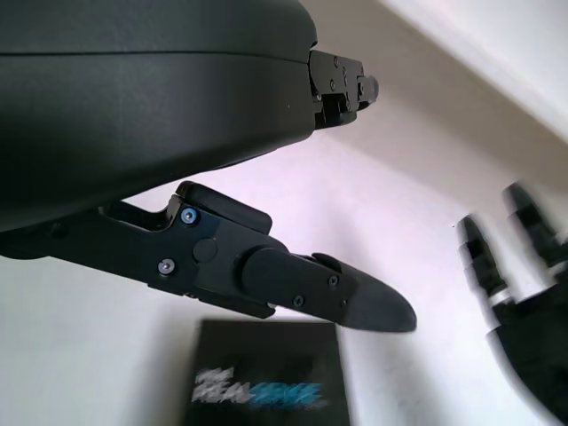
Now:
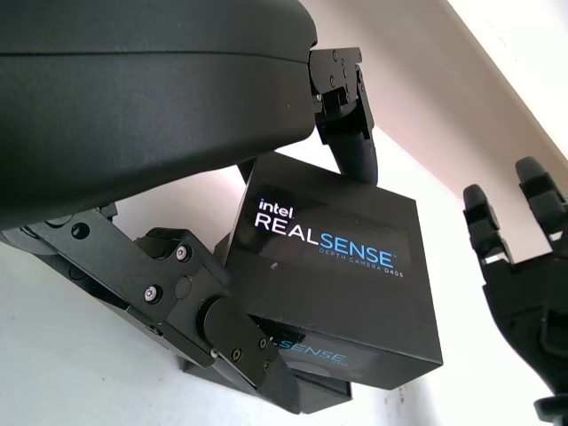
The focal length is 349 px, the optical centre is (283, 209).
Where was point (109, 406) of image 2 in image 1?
out of view
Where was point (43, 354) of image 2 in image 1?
out of view
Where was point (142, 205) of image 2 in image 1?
[144, 323]
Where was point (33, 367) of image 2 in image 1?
out of view
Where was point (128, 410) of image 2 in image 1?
out of view
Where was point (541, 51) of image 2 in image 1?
[529, 60]
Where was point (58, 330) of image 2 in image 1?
out of view
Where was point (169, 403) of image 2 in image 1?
out of view
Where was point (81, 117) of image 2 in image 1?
on the gripper
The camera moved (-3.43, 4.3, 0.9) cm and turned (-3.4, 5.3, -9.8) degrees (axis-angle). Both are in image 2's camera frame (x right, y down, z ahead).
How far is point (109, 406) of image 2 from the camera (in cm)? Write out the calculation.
Match in image 1: out of view, so can't triangulate
Depth by eye: about 15.2 cm
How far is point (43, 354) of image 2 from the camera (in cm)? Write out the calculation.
Match in image 1: out of view, so can't triangulate
Depth by eye: about 14.5 cm
